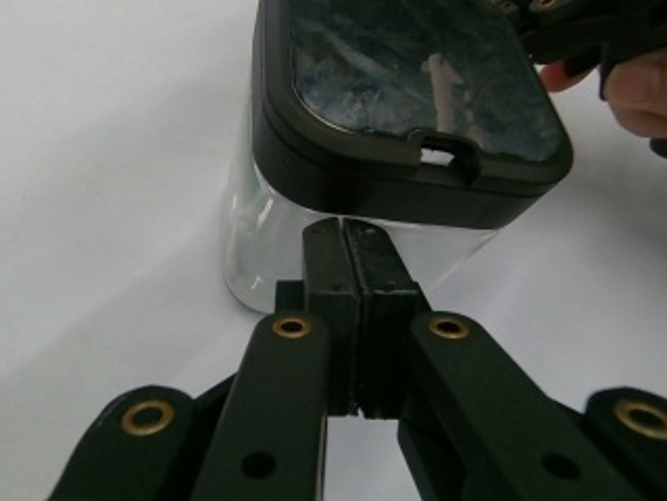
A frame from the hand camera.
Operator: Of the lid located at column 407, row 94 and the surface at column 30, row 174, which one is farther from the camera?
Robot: surface at column 30, row 174
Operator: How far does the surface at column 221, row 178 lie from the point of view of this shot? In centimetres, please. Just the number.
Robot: 18.1
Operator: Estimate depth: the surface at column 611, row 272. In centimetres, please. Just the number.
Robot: 22.3
